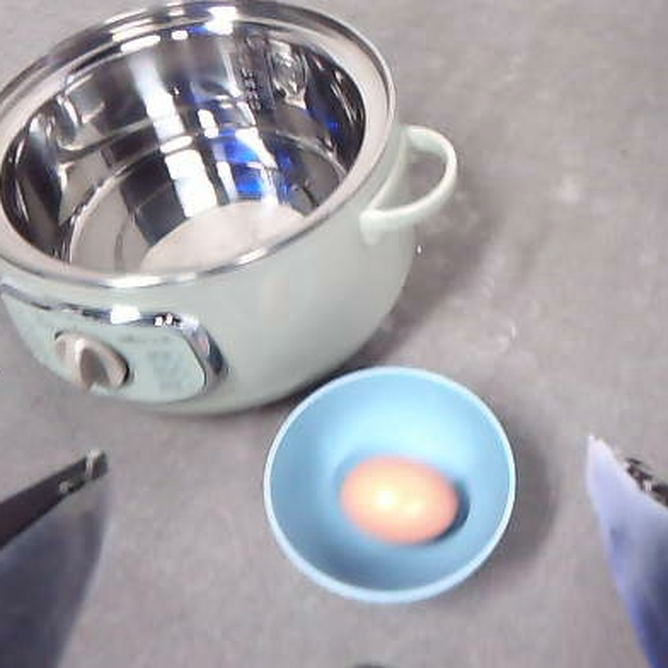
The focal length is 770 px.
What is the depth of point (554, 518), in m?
0.40
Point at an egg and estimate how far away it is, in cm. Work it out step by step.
Position in the image: (399, 498)
Edge pixels: (343, 484), (455, 516)
Size in pixels = √((455 − 343)² + (516 − 484)²) = 116 px
Physical size ≈ 5.8 cm
Distance = focal length × physical size / size in pixels = 770 × 5.8 / 116 = 38.5 cm
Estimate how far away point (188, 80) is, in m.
0.49
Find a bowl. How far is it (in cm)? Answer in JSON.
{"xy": [380, 411], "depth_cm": 41.2}
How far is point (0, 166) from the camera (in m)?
0.42
